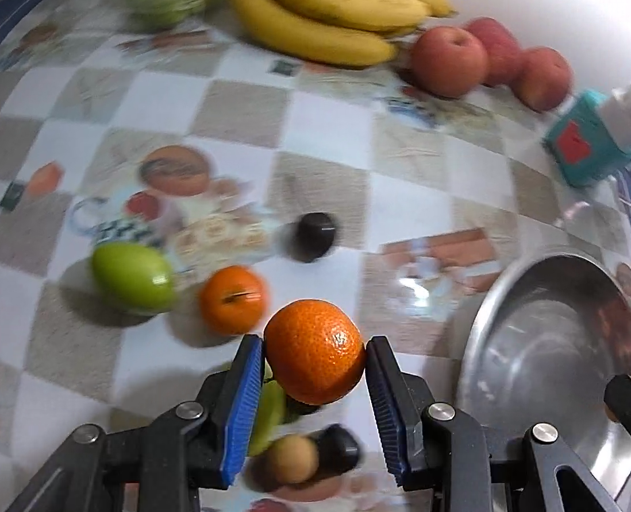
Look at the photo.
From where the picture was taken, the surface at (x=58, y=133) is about 21.2 centimetres away.
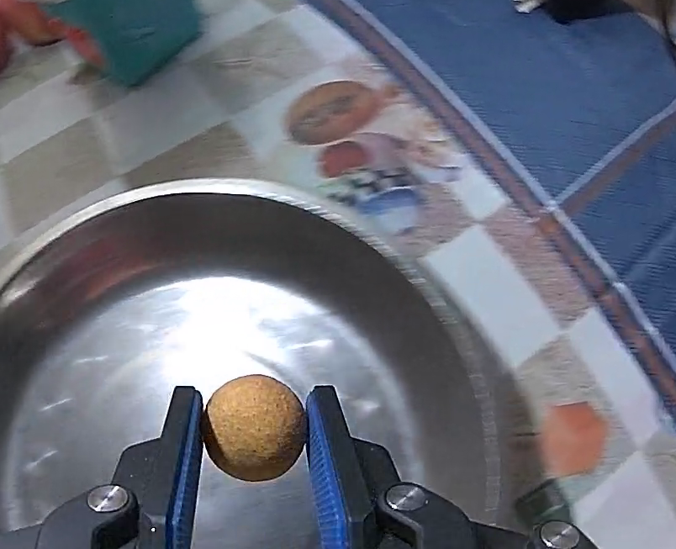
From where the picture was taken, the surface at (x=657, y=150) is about 24.3 centimetres away.
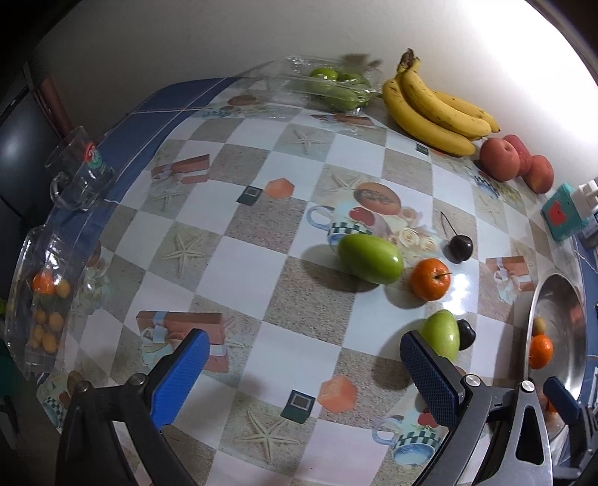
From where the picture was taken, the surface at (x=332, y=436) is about 14.2 centimetres away.
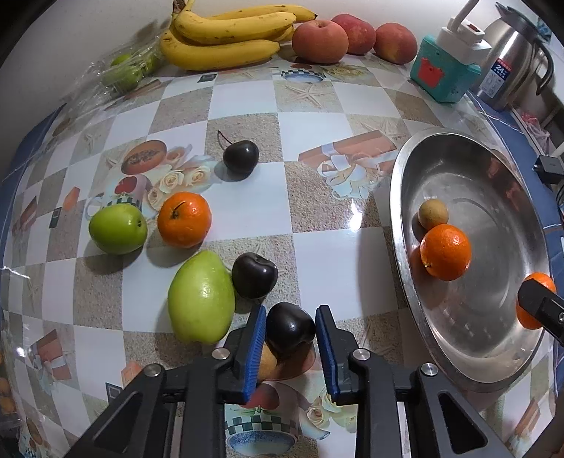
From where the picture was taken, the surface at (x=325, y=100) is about 20.9 centimetres away.
